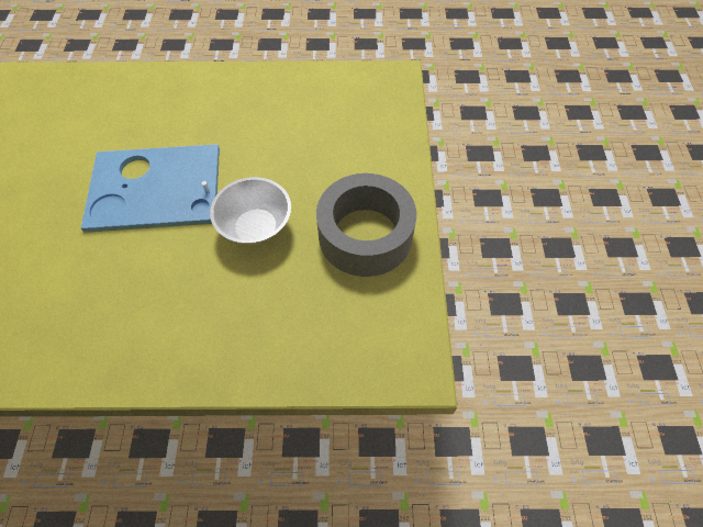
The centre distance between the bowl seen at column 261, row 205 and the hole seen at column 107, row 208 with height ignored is 185 millimetres.
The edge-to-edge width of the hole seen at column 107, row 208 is 44 millimetres.
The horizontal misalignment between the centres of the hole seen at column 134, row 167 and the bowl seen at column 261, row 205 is 187 millimetres.
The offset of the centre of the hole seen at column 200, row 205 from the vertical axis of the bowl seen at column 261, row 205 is 76 millimetres.
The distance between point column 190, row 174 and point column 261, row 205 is 109 millimetres.
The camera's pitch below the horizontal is 60 deg.
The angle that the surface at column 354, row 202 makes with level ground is 90 deg.
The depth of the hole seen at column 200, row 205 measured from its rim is 8 millimetres.
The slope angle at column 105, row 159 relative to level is 0 deg.
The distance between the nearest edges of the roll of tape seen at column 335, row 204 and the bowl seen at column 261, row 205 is 30 millimetres.
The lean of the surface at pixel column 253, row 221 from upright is 90 deg.
